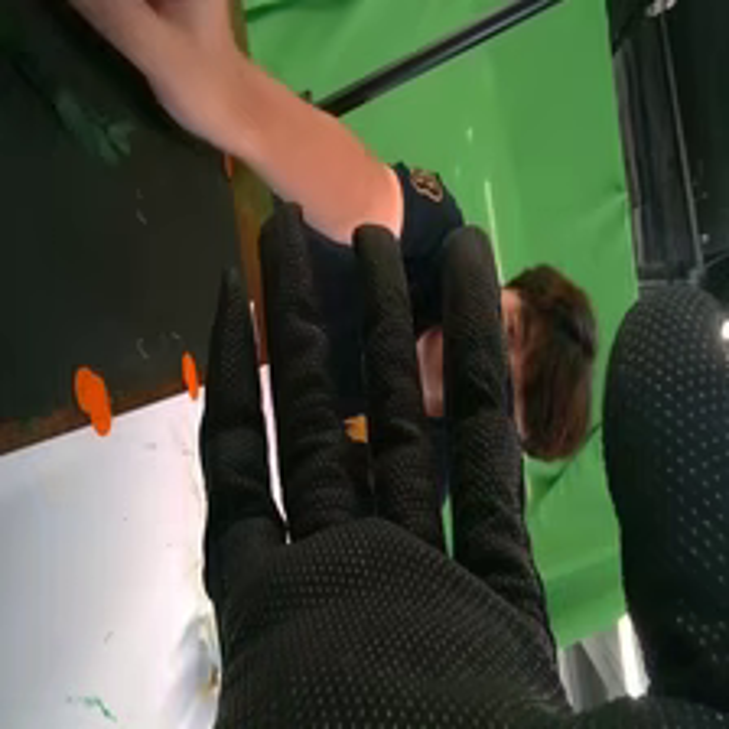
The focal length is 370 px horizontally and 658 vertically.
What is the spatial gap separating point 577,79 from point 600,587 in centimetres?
104.7

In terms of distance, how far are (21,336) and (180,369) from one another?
10.2 cm

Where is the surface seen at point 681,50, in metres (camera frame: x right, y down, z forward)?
(1.963, -1.097, 2.285)

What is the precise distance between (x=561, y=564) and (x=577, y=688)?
7.449ft

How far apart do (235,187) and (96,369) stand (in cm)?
23.1

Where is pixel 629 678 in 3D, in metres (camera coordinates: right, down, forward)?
(1.637, 1.116, 2.279)

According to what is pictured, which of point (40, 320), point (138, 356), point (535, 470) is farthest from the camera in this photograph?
point (535, 470)

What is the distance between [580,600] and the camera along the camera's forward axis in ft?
4.331

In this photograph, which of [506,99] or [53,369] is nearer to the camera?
[53,369]

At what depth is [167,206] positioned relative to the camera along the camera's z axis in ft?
0.860

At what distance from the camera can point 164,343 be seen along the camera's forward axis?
9.37 inches

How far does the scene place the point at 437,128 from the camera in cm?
137.7

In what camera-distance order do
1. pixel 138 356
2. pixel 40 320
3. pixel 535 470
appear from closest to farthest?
pixel 40 320, pixel 138 356, pixel 535 470

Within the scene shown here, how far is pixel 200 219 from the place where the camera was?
306 mm

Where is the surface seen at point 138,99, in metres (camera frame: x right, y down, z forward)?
(-0.157, -0.101, 0.249)

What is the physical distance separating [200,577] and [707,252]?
9.724ft

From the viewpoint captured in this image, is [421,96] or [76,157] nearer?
[76,157]

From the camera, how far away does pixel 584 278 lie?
1314 mm

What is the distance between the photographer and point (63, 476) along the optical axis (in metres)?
0.160

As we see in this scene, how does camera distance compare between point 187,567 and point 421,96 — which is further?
point 421,96

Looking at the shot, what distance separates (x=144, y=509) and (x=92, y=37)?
160mm

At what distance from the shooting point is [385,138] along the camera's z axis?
1.386 m

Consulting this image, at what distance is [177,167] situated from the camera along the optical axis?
28.3 centimetres
